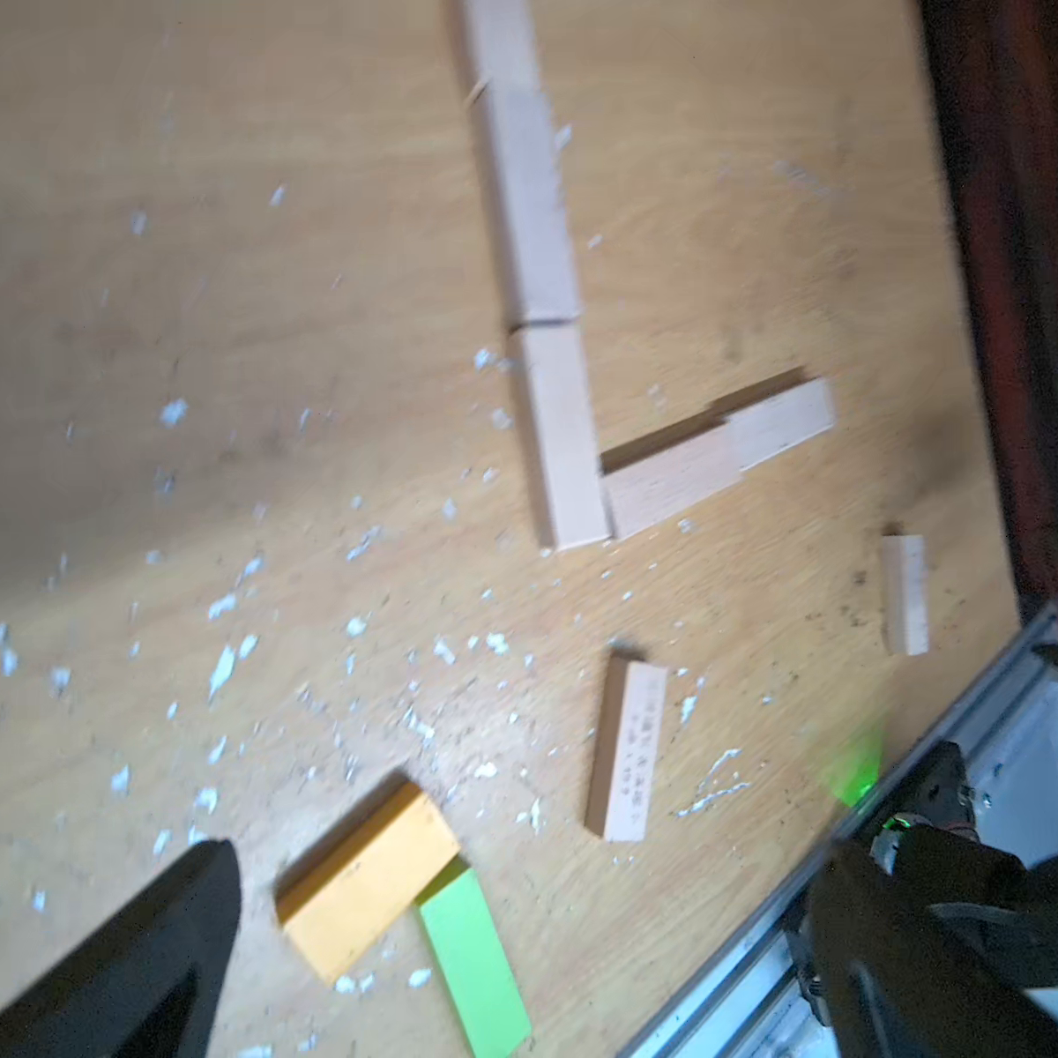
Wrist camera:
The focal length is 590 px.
What's the grasp width for the yellow block at pixel (346,901)? Tell me briefly.
Answer: Around 3.3 centimetres across.
Work out whether the pale block at pixel (629,729) or the green block at pixel (458,923) is the more distant one. Tell me briefly.
Answer: The pale block sits farther back.
